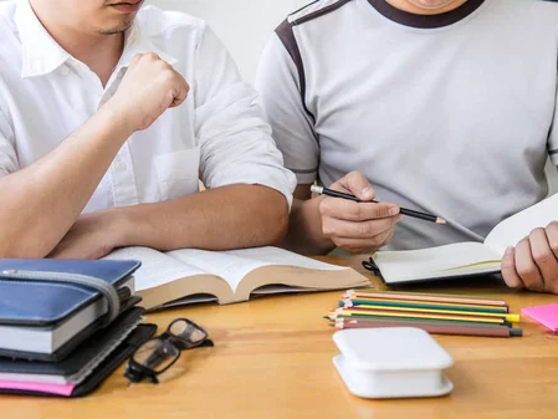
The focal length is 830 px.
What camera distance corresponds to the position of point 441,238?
1.68 m

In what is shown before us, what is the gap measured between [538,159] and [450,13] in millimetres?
350

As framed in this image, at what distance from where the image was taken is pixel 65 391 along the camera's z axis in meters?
0.81

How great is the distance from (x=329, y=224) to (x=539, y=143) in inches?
20.8

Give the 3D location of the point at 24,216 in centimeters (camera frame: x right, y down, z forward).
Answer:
(-37, 1, 122)

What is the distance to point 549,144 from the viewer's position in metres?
1.67

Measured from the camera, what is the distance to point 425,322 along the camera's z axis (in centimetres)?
100

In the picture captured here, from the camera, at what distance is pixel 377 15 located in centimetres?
171

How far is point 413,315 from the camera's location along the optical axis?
3.34 feet

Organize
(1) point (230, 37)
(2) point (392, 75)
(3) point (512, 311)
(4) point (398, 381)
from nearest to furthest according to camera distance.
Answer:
(4) point (398, 381) < (3) point (512, 311) < (2) point (392, 75) < (1) point (230, 37)

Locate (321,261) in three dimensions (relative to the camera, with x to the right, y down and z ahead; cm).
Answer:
(7, 9, 137)

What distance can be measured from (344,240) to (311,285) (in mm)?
219

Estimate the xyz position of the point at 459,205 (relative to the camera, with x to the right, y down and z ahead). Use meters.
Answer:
(0.36, -0.01, 1.67)

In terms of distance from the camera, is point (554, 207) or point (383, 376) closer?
point (383, 376)

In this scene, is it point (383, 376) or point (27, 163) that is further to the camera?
point (27, 163)

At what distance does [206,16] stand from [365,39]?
1.22 meters

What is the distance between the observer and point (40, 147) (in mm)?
1456

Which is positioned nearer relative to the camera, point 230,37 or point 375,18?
point 375,18

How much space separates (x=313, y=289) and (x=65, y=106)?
1.91 ft

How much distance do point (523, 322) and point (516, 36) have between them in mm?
788

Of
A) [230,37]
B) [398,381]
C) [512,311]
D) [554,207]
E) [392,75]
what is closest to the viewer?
[398,381]

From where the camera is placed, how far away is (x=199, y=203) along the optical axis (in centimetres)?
138

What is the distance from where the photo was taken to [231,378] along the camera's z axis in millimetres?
872
